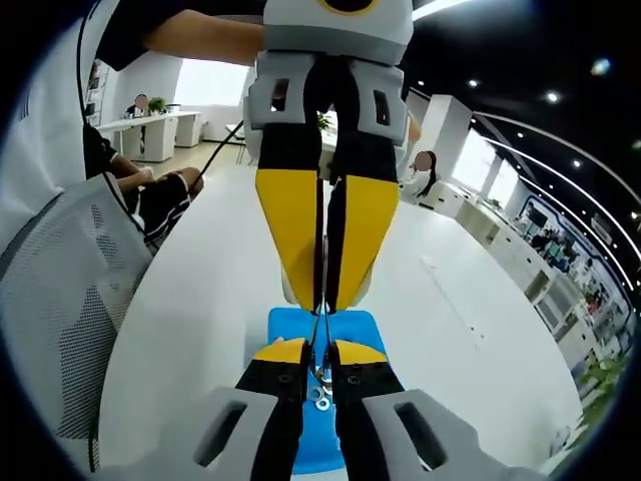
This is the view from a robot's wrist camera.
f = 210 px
- extra camera distance the point at (225, 79) compared to the point at (209, 338) (m): 2.724
- depth excess of the point at (453, 161) over the point at (168, 341) (m): 3.424
- more distant: the point at (393, 264) or the point at (185, 151): point at (185, 151)
- dist the point at (225, 79) to the point at (393, 264) (m): 4.661
